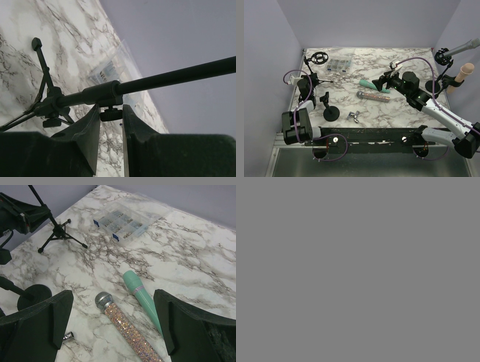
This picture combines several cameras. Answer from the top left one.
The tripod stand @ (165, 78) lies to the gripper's right.
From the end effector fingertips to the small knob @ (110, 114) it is 1.7cm.
